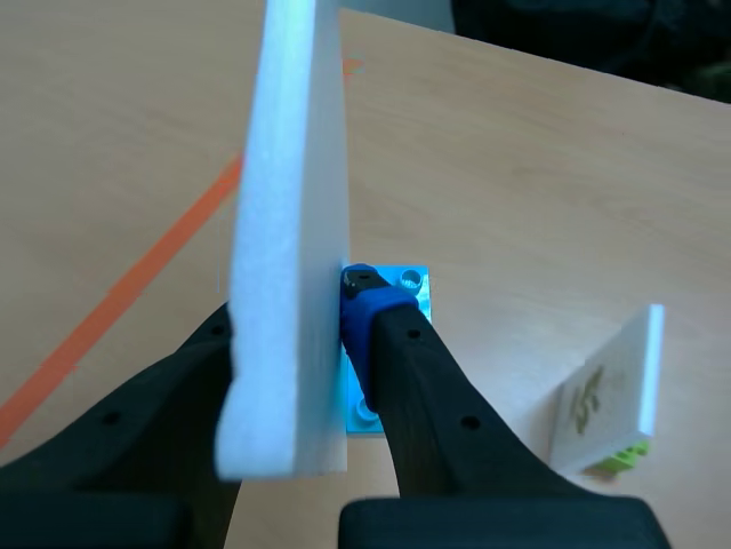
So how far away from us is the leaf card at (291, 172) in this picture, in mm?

82 millimeters

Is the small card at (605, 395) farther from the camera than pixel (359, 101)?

No

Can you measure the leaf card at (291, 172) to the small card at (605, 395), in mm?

202 millimeters

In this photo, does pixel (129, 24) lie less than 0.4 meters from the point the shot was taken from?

No

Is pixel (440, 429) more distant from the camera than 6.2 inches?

No

